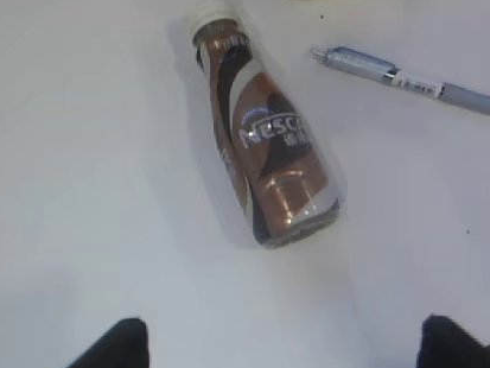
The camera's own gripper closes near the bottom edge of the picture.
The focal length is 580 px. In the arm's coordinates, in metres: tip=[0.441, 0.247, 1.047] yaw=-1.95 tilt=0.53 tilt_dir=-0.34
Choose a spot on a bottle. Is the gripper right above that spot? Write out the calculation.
Bottle: pixel (286, 191)
Spot straight below the gripper: (287, 316)
Error right in the picture ≈ -0.001 m
Error up in the picture ≈ 0.075 m
Picture right, in the arm's axes = (cos(yaw), sin(yaw)) = (cos(-1.95), sin(-1.95)) = (-0.370, -0.929)
Picture up, in the arm's axes = (-sin(yaw), cos(yaw)) = (0.929, -0.370)
Move = error right * picture right + error up * picture up = -0.001 * (-0.370, -0.929) + 0.075 * (0.929, -0.370) = (0.070, -0.027) m
Target = tip + move = (0.441, 0.247) + (0.070, -0.027) = (0.511, 0.220) m
Length of the move = sqrt(0.070^2 + (-0.027)^2) = 0.075 m
Lined up (within 0.02 m)? 0.075 >= 0.02, so no
